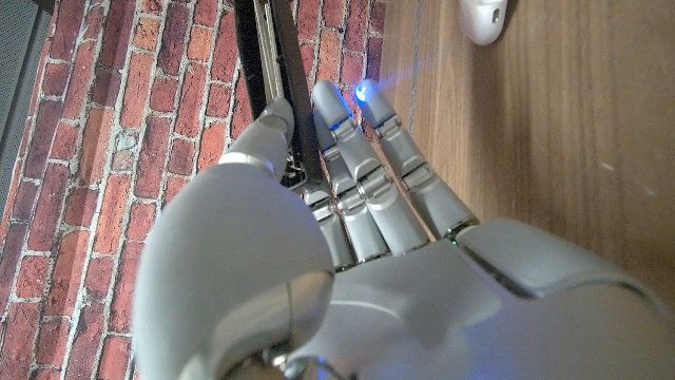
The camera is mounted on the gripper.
Operator: How much larger is the depth of the surface at 85,134 than that of the surface at 503,102? In inches, please.
Robot: Along the optical axis, the surface at 85,134 is offset behind the surface at 503,102 by 15.2 inches.
Operator: What's the distance from my viewpoint to the surface at 603,186? In inches, please.
Robot: By my estimate, the surface at 603,186 is 4.4 inches from the camera.
Operator: What's the difference between how far the surface at 341,72 is and how far the surface at 531,91 is from the camera? In inches, please.
Robot: The range offset of the surface at 341,72 beyond the surface at 531,91 is 19.2 inches.
Operator: What's the depth to the surface at 72,51? In inches, please.
Robot: In this image, the depth of the surface at 72,51 is roughly 23.3 inches.
Operator: What is the distance between the camera and the surface at 602,191? In inches, please.
Robot: The image puts the surface at 602,191 at a depth of 4.4 inches.
Operator: Please estimate how far the surface at 531,91 lies from the surface at 341,72. In inches, please.
Robot: The distance separating the surface at 531,91 and the surface at 341,72 is roughly 21.9 inches.
